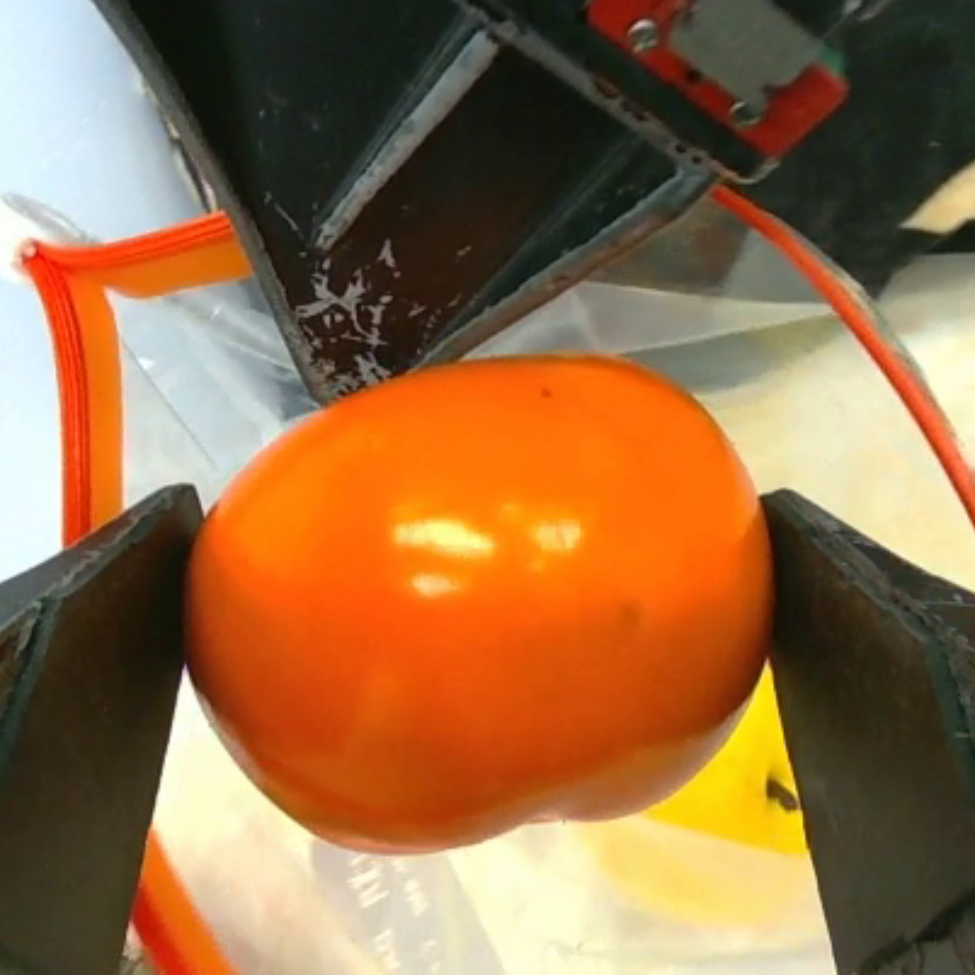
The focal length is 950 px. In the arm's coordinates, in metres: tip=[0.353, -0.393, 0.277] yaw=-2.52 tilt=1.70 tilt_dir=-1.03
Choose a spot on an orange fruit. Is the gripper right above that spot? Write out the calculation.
Orange fruit: at (481, 588)
Where the gripper would land: (481, 516)
Offset right in the picture ≈ 0.017 m
Offset up in the picture ≈ -0.038 m
Picture right, in the arm's axes = (cos(yaw), sin(yaw)) = (cos(-2.52), sin(-2.52)) = (-0.813, -0.582)
Picture up, in the arm's axes = (-sin(yaw), cos(yaw)) = (0.582, -0.813)
Move = offset right × picture right + offset up × picture up = 0.017 × (-0.813, -0.582) + (-0.038) × (0.582, -0.813) = (-0.036, 0.021) m
Target = tip + move = (0.353, -0.393) + (-0.036, 0.021) = (0.317, -0.372) m
Length of the move = √((-0.036)² + 0.021²) = 0.042 m
Lined up (within 0.02 m)? 0.042 ≥ 0.02, so no
